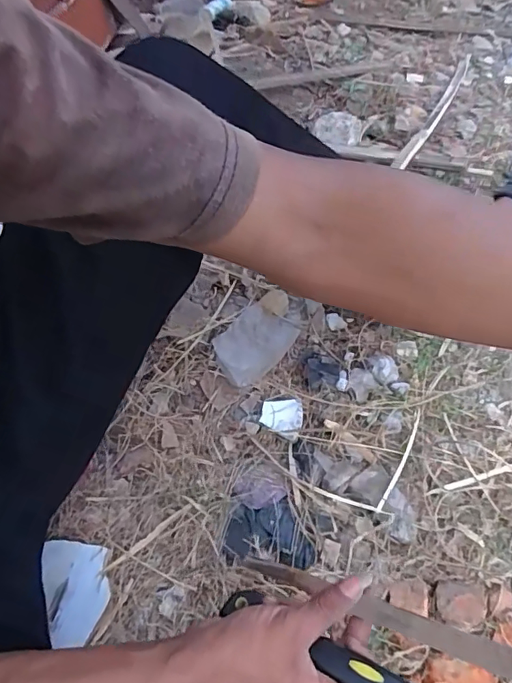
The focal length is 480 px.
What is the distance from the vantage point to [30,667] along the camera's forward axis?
0.300 m

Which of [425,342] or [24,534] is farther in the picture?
[425,342]

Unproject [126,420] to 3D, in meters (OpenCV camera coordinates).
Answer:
(-0.155, 0.095, 0.575)

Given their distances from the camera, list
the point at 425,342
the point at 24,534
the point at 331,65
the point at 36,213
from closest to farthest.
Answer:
1. the point at 36,213
2. the point at 24,534
3. the point at 425,342
4. the point at 331,65

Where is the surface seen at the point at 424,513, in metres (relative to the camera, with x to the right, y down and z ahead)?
(0.179, 0.183, 0.510)

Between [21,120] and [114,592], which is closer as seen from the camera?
[21,120]

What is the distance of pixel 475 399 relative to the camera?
577mm

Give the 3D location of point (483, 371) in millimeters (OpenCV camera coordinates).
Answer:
(283, 38, 595)

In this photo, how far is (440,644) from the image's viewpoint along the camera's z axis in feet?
1.021

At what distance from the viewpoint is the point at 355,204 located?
22.9 cm

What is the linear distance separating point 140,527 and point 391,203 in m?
0.423

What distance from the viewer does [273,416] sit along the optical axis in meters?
0.582

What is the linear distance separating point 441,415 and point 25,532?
446 mm

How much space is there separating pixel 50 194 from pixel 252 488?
400mm

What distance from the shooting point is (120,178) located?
0.676 feet

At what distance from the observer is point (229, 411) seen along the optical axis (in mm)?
597

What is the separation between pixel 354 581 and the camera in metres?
0.336

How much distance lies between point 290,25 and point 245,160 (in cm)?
104.5

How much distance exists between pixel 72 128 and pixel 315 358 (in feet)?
1.408

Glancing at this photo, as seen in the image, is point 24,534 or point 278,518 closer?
point 24,534

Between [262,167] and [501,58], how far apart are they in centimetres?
103.3

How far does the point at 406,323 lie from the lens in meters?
0.265

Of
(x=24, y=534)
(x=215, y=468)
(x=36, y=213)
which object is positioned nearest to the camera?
(x=36, y=213)
